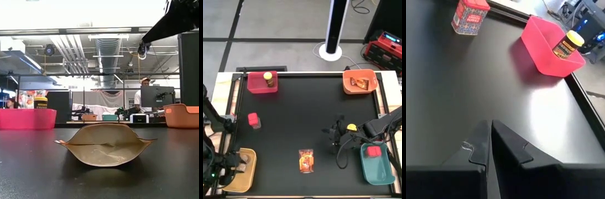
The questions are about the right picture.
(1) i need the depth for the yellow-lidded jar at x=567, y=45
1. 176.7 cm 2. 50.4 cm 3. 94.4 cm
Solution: 2. 50.4 cm
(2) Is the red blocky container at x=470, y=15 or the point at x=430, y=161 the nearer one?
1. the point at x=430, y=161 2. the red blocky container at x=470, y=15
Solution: 1. the point at x=430, y=161
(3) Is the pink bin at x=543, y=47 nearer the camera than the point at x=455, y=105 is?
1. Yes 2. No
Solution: 2. No
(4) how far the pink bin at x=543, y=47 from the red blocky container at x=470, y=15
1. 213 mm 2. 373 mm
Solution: 1. 213 mm
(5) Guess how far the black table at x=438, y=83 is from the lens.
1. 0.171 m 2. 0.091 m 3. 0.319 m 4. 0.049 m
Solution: 3. 0.319 m
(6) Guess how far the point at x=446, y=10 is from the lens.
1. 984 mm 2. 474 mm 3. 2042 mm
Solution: 2. 474 mm
